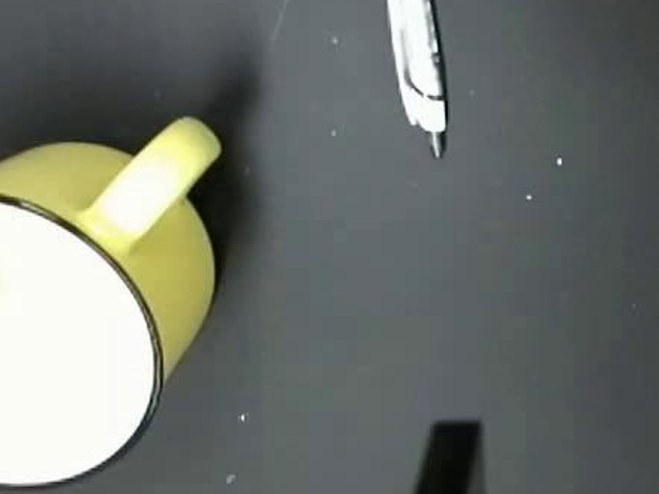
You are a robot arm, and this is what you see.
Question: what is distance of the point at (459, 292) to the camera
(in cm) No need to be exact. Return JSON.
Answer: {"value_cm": 41}

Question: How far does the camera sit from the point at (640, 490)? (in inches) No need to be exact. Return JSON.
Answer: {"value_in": 17}

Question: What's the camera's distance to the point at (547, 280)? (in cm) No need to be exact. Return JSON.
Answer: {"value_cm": 40}

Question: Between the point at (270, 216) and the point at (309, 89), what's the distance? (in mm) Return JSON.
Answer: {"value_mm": 49}

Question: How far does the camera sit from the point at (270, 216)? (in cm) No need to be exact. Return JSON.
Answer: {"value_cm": 42}

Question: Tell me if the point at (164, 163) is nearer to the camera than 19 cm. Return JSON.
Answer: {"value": false}

